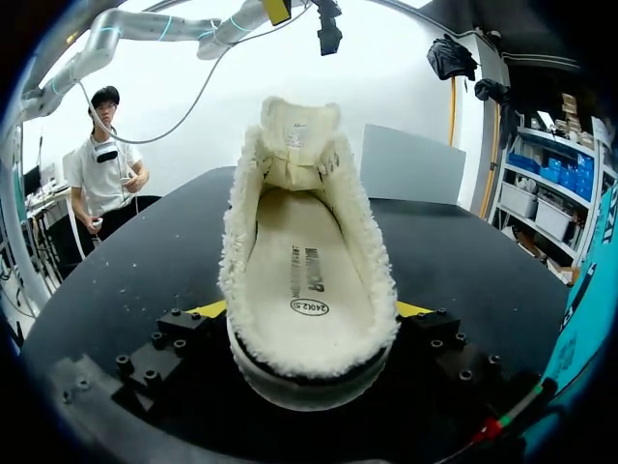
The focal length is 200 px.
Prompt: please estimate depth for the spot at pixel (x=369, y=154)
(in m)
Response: 0.343 metres.

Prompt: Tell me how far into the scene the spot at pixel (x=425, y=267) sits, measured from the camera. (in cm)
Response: 17.3 centimetres.

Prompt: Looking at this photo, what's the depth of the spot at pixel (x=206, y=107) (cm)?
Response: 116.5 centimetres.

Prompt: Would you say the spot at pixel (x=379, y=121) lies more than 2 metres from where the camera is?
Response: No.

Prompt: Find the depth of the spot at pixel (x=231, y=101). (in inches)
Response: 47.2 inches.

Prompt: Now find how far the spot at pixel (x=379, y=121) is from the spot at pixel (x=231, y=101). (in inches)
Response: 45.0 inches.

